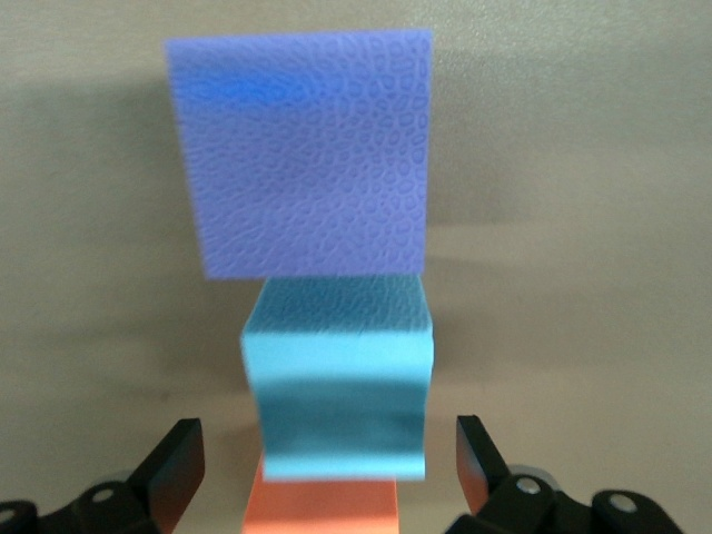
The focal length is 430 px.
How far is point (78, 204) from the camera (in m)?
0.177
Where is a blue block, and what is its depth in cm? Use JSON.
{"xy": [339, 379], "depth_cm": 13.5}
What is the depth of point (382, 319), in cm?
13.5
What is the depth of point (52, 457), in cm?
23.9
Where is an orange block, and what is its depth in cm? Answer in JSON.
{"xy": [328, 506], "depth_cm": 17.7}
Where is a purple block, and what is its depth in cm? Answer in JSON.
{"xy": [302, 156], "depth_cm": 10.9}
